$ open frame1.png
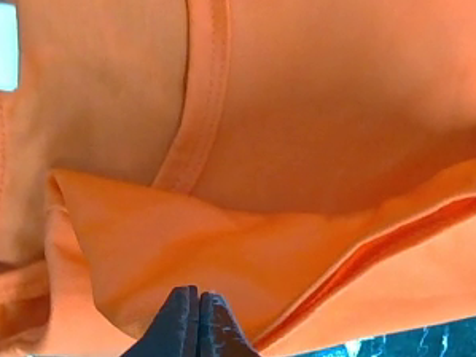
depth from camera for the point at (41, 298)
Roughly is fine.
Estimated at 23 cm.
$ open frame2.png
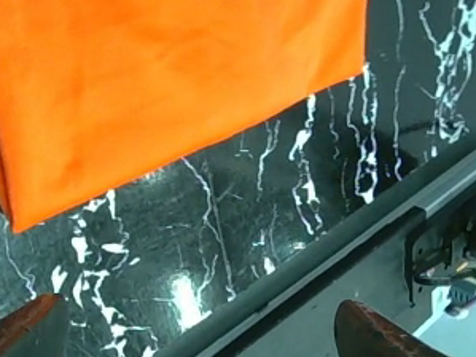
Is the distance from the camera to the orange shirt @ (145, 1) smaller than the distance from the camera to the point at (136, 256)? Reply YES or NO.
YES
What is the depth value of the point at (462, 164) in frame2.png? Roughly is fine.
55 cm from the camera.
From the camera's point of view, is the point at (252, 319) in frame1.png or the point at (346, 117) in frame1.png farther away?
The point at (346, 117) in frame1.png, by depth.
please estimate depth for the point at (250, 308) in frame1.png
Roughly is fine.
It's about 21 cm away.
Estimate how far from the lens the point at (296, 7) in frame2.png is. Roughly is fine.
Maybe 33 cm.
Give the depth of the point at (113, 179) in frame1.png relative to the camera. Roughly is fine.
22 cm or so.
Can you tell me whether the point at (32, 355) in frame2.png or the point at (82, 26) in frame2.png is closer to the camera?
Looks like the point at (32, 355) in frame2.png.
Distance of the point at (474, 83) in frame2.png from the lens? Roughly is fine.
Estimated at 53 cm.
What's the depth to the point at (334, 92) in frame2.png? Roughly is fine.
Roughly 41 cm from the viewpoint.
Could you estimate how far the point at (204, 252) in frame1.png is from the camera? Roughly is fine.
22 cm from the camera.
